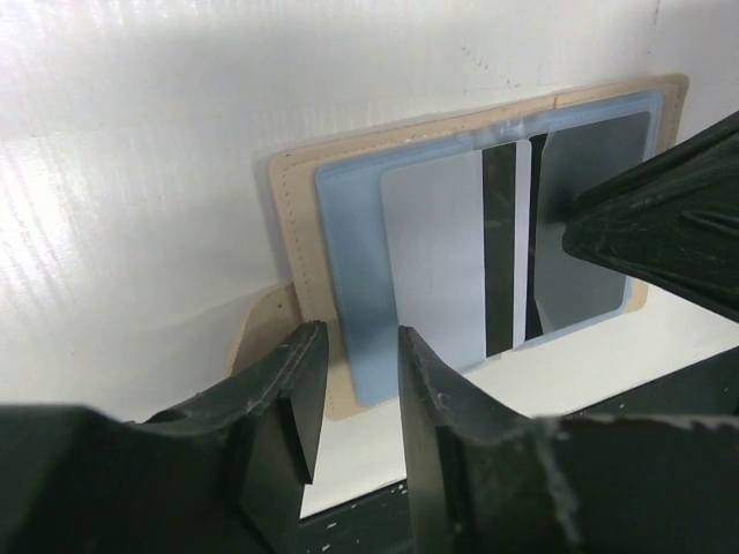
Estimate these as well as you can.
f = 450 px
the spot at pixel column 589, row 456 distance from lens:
3.2 cm.
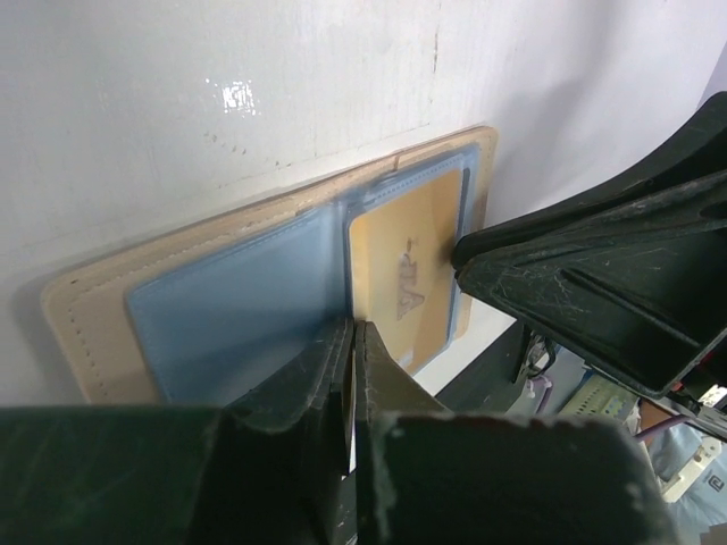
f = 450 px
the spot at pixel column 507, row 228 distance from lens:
17.1 cm.
